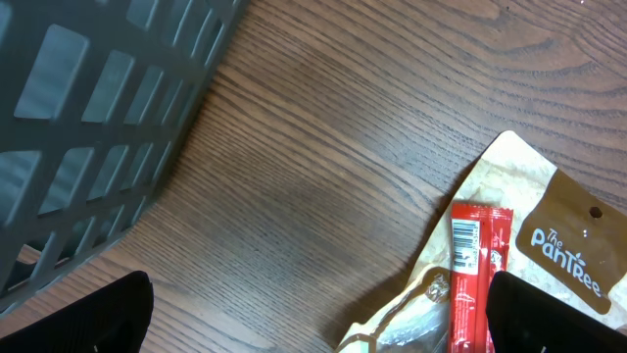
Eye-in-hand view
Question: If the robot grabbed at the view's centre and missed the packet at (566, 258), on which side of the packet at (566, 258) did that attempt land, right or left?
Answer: Left.

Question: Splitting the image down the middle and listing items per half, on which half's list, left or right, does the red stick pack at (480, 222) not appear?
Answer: Left.

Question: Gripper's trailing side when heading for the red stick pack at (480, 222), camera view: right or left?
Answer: Left.

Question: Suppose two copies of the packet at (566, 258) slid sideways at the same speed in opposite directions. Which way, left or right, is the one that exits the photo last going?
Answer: Left.

